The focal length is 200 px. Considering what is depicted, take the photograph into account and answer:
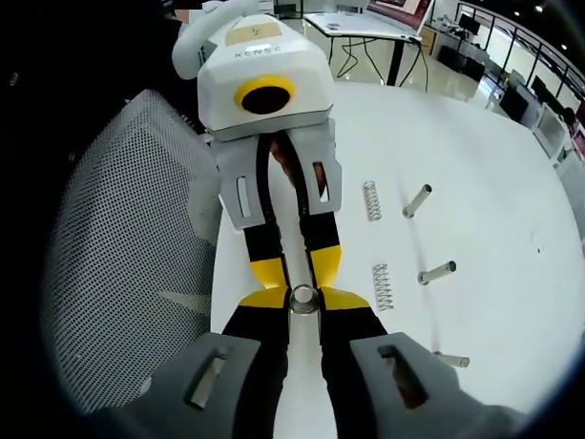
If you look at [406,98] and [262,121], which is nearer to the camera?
[262,121]

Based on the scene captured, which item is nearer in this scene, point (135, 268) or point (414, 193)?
point (135, 268)

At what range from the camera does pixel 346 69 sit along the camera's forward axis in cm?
81.1

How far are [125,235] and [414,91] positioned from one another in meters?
0.689

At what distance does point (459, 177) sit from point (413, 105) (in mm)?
228

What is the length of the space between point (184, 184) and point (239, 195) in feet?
0.504

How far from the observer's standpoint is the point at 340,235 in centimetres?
24.2

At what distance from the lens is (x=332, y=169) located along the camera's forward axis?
12.3cm

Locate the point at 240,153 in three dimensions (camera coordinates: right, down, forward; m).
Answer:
(-0.032, -0.041, 0.118)

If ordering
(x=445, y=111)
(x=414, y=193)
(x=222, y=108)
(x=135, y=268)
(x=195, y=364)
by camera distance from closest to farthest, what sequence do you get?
(x=195, y=364)
(x=222, y=108)
(x=135, y=268)
(x=414, y=193)
(x=445, y=111)

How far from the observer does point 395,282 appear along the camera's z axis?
8.18 inches

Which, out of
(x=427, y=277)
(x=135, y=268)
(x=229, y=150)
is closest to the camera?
(x=229, y=150)

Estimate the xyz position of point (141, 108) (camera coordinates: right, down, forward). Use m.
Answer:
(-0.170, -0.120, 0.153)

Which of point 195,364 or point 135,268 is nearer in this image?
point 195,364

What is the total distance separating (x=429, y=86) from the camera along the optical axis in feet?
5.095

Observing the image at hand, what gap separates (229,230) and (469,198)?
0.405 m

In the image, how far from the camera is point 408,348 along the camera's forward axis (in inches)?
2.00

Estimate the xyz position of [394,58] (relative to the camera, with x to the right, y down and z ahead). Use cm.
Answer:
(37.9, -59.0, 49.9)

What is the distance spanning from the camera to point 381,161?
302mm

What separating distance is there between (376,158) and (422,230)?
14.0cm

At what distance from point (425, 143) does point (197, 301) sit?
47.4cm

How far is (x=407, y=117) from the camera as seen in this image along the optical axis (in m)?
0.360

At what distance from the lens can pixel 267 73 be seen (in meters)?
0.061
